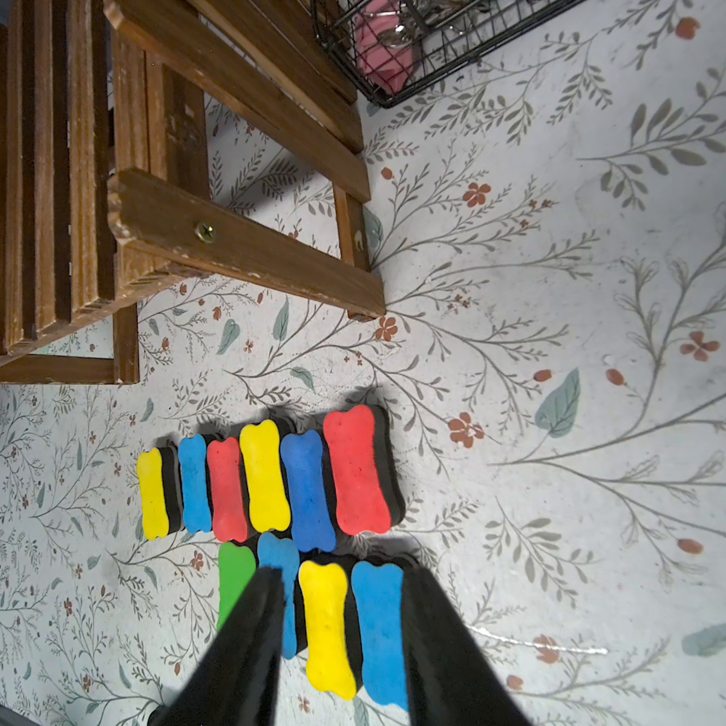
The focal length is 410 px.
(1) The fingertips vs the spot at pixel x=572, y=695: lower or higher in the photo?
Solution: In the photo, the fingertips appear higher than the spot at pixel x=572, y=695.
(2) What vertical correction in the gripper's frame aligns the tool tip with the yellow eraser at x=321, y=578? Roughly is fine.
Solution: The up/down offset of the yellow eraser at x=321, y=578 from the tool axis, in the end effector's frame, is 6 in down.
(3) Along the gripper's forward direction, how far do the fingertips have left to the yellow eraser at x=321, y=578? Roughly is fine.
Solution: The along-axis distance from the fingertips to the yellow eraser at x=321, y=578 works out to 4 in.
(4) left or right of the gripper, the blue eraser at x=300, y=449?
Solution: Relative to the gripper, the blue eraser at x=300, y=449 is on the left.
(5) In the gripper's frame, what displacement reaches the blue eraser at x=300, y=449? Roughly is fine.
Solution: Measured from the fingertips in the gripper's frame, the blue eraser at x=300, y=449 lies 1 in left, 3 in down and 6 in forward.
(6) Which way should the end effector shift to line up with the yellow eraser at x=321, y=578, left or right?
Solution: To center on the yellow eraser at x=321, y=578, the arm must translate left.
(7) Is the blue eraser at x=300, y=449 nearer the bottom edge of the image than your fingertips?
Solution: No.
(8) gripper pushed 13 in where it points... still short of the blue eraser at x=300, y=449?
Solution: no
